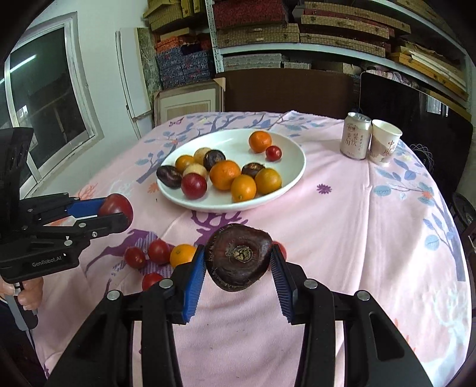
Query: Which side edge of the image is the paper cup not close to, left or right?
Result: Left
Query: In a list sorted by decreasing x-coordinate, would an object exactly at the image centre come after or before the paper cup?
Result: After
